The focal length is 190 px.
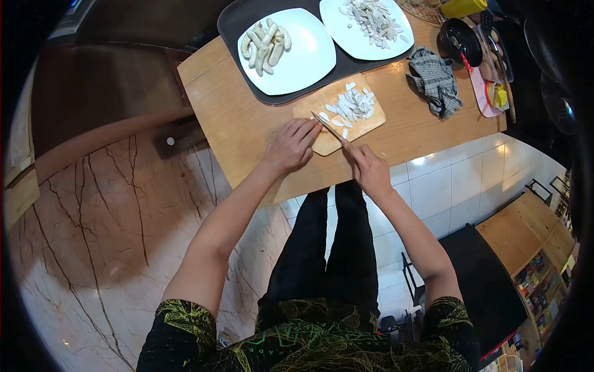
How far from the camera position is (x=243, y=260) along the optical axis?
0.748m

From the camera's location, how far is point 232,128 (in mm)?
484

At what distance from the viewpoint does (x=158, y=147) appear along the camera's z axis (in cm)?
47.0

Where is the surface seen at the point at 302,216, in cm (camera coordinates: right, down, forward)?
(3.3, 9.0, 78.4)

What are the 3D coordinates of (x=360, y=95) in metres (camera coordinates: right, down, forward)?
(0.153, -0.231, 0.378)

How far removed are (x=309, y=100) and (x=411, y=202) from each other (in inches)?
44.14

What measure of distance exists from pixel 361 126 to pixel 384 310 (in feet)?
7.163

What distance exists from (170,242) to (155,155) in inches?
10.46

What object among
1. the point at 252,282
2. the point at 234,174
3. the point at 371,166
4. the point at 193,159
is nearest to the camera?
the point at 371,166

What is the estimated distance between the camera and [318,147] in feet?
1.539

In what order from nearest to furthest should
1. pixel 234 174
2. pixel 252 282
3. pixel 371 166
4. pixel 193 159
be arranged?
pixel 371 166
pixel 234 174
pixel 193 159
pixel 252 282

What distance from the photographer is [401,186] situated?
1160 mm

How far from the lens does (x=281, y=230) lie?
47.16 inches

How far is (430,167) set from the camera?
1028 millimetres

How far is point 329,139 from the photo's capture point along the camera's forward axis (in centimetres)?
45.6

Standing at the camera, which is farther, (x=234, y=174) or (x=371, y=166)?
(x=234, y=174)

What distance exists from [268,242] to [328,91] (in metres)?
0.814

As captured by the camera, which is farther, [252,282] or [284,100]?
[252,282]

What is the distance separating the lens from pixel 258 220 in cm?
99.0

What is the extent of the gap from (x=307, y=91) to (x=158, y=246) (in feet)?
1.812

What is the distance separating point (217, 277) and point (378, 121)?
48.2cm

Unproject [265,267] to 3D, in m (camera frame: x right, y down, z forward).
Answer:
(-0.140, 0.354, 0.877)
